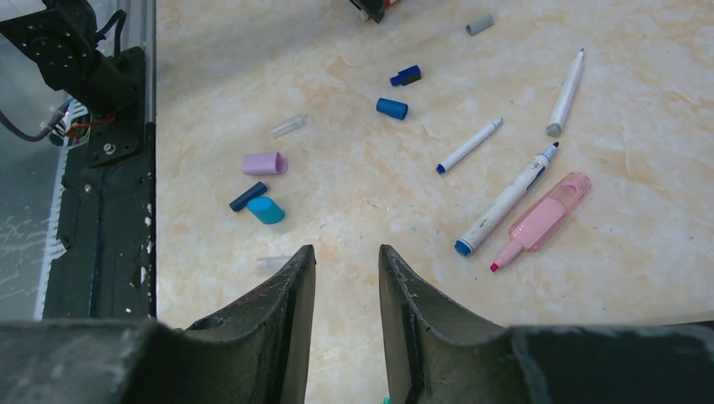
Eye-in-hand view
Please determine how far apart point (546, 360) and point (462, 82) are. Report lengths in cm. My estimate is 39.9 centimeters.
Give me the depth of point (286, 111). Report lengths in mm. 424 millimeters from the camera.
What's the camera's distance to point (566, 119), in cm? It's about 34.6 centimeters away.
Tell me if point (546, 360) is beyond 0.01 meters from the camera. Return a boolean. True
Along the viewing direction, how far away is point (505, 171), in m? I'd say 0.336 meters.
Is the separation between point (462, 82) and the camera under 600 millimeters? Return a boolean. True
